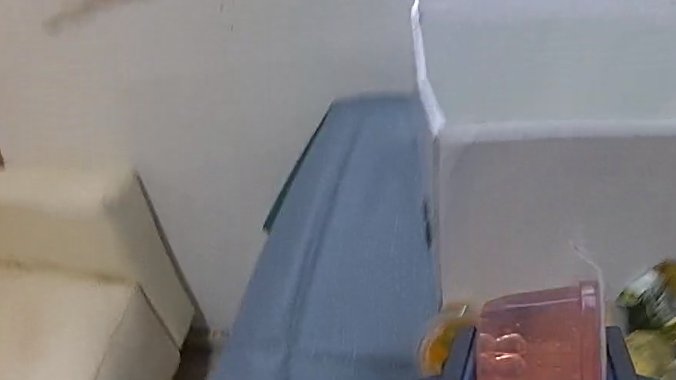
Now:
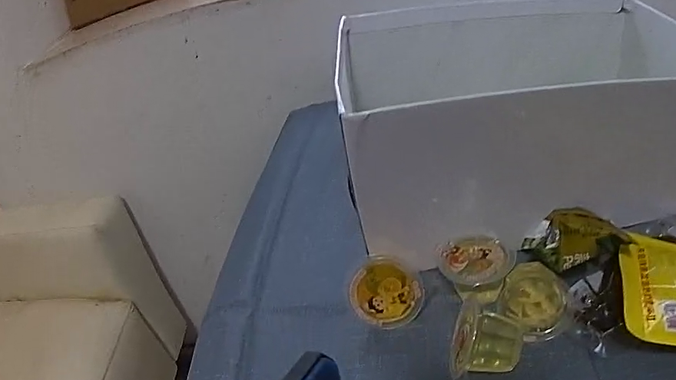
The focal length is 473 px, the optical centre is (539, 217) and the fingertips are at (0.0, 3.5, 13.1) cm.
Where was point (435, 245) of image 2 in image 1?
[526, 291]
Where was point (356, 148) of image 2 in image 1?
[452, 175]
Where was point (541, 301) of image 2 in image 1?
[650, 375]
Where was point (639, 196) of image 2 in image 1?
out of view
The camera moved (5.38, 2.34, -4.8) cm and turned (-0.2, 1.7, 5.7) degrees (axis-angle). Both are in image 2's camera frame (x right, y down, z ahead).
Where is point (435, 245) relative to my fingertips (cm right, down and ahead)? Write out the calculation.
Same point in image 1: (526, 291)
Lens distortion: small
With the camera's turn undone = (526, 291) rotated by (0.2, -1.7, -5.7) degrees = (519, 291)
Parallax in x = 519 − 435 = 84 px
Pixels from centre = 519 − 539 = -20 px
Depth = (focal length × move right − pixels from centre × move ahead) / parallax = (473 × 5.38 − (-20) × (-4.8)) / 84 = (2544.74 − 96) / 84 = 2448.74 / 84 = 29.2 cm
Right of the camera ≈ -6.5 cm
Down from the camera ≈ 1.8 cm
Offset = (right, down, depth) − fingertips = (-6.5, 1.8, 29.2) − (0.0, 3.5, 13.1) = (-6.5, -1.7, 16.1) cm
Would the fingertips close on that exact spot? no
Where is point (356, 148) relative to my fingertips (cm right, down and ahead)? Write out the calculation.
Same point in image 1: (452, 175)
Lens distortion: too large to triangulate
Depth by eye ≈ 23.1 cm
Right of the camera ≈ -9.5 cm
Down from the camera ≈ -3.6 cm
Offset = (right, down, depth) − fingertips = (-9.5, -3.6, 23.1) − (0.0, 3.5, 13.1) = (-9.5, -7.1, 10.0) cm
Would the fingertips close on that exact spot? no
